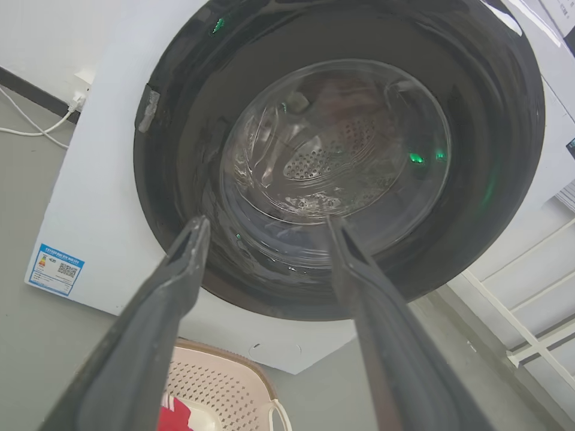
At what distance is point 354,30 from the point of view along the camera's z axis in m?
0.30

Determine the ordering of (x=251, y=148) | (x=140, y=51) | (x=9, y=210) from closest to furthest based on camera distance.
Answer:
(x=140, y=51), (x=251, y=148), (x=9, y=210)

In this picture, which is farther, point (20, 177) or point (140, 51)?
point (20, 177)

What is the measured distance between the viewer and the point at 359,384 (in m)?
0.86

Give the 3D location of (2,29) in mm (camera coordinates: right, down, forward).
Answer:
(-810, -532, 738)

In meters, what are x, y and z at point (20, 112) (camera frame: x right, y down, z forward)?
(-0.797, -0.309, 0.806)

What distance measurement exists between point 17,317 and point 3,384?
11.2 centimetres

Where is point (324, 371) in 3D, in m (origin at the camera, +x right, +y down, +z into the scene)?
(0.100, 0.427, 0.817)

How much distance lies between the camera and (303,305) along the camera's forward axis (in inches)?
19.88

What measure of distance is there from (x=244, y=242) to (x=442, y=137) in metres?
0.31

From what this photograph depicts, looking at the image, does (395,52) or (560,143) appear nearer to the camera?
(395,52)

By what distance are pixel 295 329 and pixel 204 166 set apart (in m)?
0.40

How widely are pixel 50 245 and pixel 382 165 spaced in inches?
21.20

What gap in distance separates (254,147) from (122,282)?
13.09 inches

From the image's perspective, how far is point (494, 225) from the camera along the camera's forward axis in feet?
1.37

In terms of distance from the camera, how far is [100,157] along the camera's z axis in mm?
367

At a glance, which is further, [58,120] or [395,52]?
[58,120]

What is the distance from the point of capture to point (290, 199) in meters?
0.49

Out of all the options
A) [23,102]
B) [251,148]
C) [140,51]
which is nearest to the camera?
[140,51]

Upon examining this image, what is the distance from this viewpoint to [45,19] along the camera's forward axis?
29.06 inches

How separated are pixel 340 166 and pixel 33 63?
3.242 feet

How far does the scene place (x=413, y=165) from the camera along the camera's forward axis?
0.43m

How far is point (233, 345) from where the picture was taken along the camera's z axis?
63.3 cm
